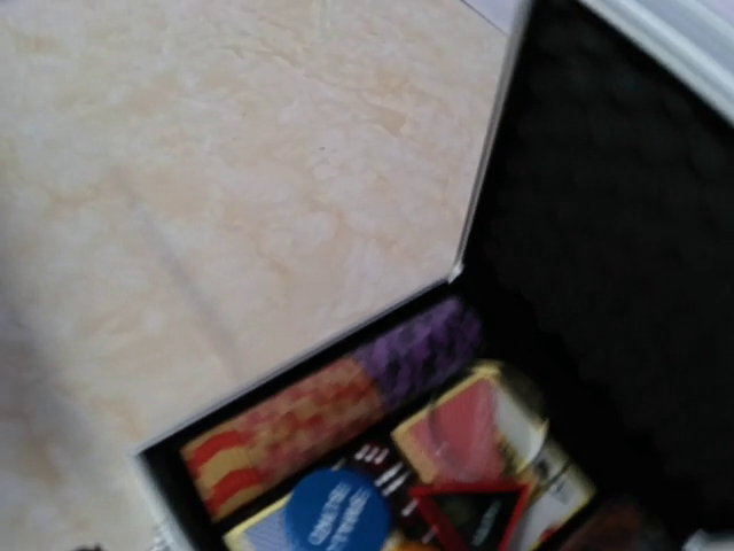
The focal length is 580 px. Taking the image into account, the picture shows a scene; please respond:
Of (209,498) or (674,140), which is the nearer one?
(674,140)

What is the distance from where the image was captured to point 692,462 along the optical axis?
0.812ft

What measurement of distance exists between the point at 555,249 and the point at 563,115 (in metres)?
0.077

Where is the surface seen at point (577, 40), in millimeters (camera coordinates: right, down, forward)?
(67, -73, 168)

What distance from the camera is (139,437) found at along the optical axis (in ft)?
0.961

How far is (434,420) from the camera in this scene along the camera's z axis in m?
0.292

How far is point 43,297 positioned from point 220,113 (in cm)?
19.3

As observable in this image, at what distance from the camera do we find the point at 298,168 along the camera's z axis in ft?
1.354

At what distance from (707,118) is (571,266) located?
4.55 inches

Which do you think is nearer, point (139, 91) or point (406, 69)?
point (139, 91)

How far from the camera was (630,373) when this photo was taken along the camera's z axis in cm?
25.8

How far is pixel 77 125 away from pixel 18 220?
0.094m

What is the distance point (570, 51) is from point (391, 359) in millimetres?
171

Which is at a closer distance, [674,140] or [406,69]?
[674,140]

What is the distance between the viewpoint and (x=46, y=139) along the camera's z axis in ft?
1.298

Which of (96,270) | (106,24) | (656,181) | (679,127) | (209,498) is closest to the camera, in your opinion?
(679,127)

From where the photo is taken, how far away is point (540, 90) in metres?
0.197

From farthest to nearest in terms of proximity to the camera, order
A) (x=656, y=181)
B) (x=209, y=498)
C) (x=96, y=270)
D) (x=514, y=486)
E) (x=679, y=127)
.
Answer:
(x=96, y=270) → (x=514, y=486) → (x=209, y=498) → (x=656, y=181) → (x=679, y=127)

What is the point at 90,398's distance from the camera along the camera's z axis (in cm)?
30.0

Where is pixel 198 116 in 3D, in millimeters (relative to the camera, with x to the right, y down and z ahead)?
(-123, -121, 428)

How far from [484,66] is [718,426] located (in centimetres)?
39.9

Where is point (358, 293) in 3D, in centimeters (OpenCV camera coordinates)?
(-0.2, 1.1, 36.2)

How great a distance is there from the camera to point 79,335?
319 mm
